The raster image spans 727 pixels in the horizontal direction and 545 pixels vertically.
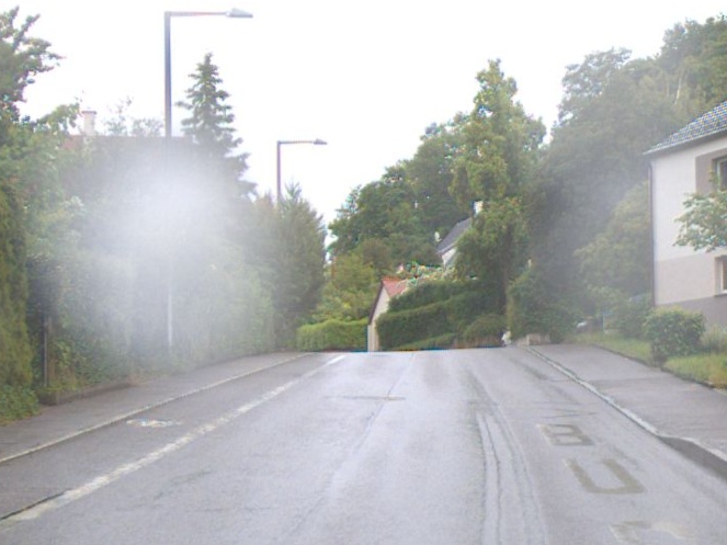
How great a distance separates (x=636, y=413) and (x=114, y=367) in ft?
36.1

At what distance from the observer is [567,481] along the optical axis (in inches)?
655

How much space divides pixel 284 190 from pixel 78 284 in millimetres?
39326

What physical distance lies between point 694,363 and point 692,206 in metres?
16.8

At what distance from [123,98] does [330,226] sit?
66.1 ft

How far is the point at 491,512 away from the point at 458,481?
264 cm

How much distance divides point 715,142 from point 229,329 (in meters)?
14.9

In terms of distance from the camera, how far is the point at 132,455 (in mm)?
20005

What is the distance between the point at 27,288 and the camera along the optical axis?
2690 cm

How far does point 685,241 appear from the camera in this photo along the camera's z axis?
46.5 metres

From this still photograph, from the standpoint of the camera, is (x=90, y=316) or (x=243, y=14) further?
(x=243, y=14)

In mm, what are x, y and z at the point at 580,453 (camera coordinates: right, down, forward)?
(2479, 1969, 20120)

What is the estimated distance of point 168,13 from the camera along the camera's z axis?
4209 cm

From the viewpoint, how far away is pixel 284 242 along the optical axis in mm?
68123

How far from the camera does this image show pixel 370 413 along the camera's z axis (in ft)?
89.3

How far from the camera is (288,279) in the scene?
67461 millimetres

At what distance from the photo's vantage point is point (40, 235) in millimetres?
30895

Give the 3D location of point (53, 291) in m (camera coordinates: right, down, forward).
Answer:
(-4.92, 0.29, 29.22)

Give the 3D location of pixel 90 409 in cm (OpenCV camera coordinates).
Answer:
(-411, 200, 2763)
